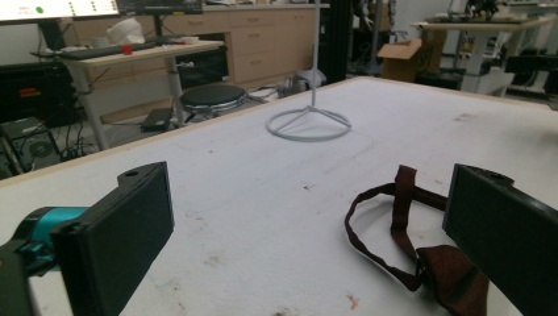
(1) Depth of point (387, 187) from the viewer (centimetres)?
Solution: That's 28.4 centimetres.
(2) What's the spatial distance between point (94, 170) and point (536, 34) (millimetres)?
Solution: About 3790 millimetres apart.
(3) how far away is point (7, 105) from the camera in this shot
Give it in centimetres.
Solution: 205.5 centimetres.
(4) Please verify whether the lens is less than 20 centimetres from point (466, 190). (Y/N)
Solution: Y
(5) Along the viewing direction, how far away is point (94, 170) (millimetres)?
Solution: The camera is 357 millimetres from point (94, 170).
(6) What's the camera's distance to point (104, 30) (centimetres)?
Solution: The depth is 208.9 centimetres.
